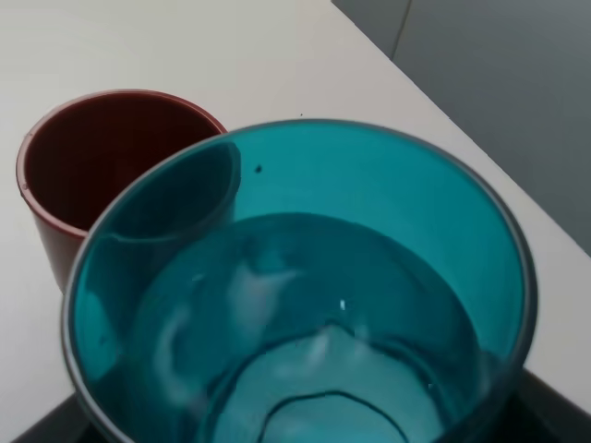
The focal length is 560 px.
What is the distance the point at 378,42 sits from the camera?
58.6 cm

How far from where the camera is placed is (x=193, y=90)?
1.271 feet

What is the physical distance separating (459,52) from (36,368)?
1.420 feet

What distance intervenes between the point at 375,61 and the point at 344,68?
2.8 centimetres

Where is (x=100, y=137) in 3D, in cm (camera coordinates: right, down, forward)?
(-9.1, -4.0, 26.1)

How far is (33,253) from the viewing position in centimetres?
29.8

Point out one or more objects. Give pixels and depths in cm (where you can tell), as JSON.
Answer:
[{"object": "red cup", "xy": [111, 158], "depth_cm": 27.4}, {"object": "teal cup", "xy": [306, 277]}]

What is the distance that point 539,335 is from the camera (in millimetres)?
317

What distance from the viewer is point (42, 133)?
9.10 inches

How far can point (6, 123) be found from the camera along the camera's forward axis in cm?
34.5

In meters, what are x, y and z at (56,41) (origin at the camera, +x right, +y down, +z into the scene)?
(-0.167, -0.126, 0.394)

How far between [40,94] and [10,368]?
0.597ft

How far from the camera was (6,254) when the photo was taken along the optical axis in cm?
29.5

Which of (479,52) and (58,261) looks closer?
(58,261)

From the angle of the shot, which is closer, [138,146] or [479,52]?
[138,146]

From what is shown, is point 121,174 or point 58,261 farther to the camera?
point 121,174

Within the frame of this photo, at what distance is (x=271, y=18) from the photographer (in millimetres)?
443

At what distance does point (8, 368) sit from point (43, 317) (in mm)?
28
